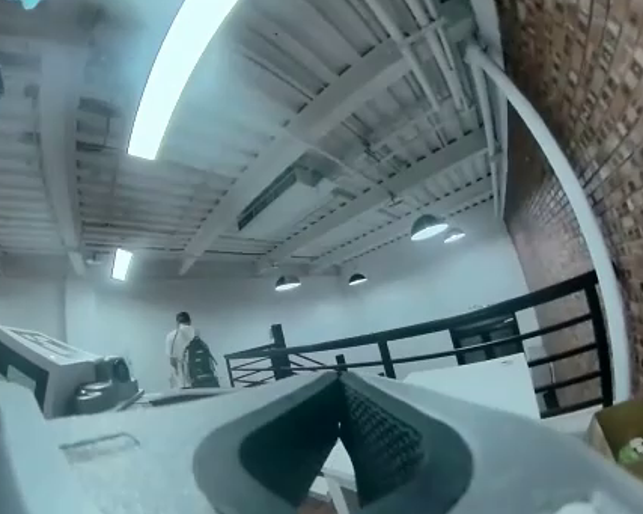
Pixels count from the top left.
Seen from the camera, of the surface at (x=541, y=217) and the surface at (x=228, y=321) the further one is the surface at (x=228, y=321).
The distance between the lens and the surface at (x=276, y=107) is 184 centimetres.
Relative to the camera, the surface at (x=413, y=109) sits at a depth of 200 centimetres.
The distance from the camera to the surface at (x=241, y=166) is 247 centimetres.
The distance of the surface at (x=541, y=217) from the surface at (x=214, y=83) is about 338 centimetres.
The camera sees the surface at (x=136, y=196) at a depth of 236 centimetres.
